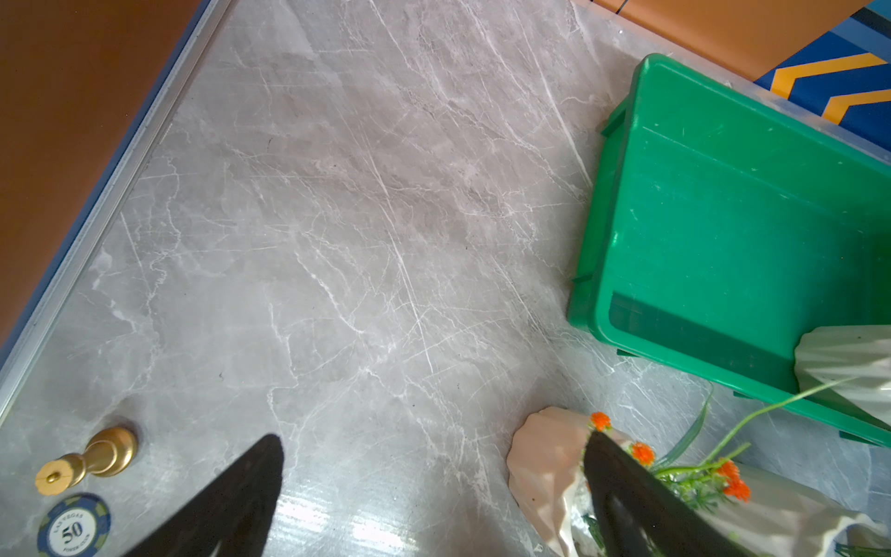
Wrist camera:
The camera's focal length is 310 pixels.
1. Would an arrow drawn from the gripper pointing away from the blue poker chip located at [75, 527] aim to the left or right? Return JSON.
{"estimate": "right"}
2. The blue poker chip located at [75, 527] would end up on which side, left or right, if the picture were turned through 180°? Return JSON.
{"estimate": "right"}
